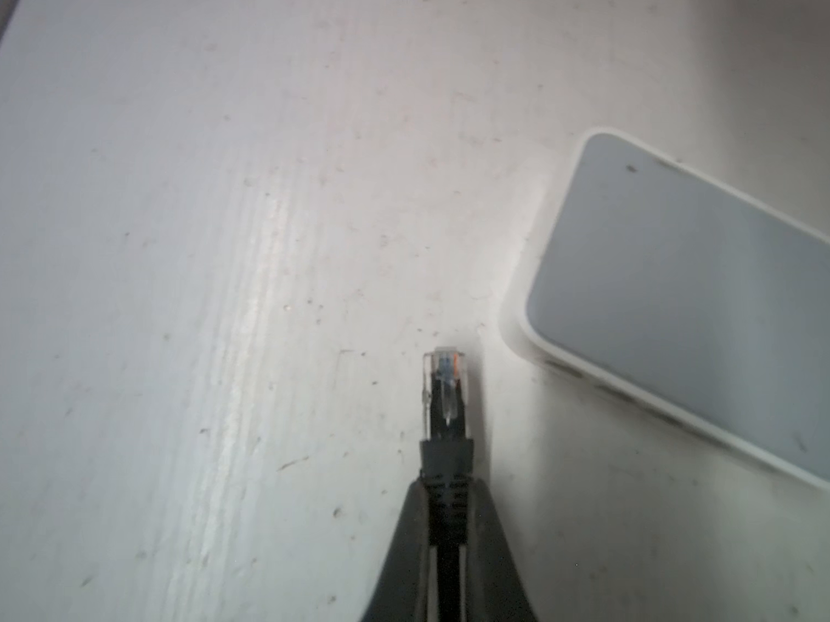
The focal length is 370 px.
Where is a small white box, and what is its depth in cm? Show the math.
Position in the image: (693, 306)
Endpoints: (667, 416), (762, 204)
Apparent size = √((762 - 667)² + (416 - 204)²) = 232 px
Physical size ≈ 7.0 cm
Depth = focal length × physical size / apparent size = 370 × 7.0 / 232 = 11.2 cm
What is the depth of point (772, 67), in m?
0.16
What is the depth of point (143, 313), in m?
0.11
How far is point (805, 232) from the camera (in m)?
0.11
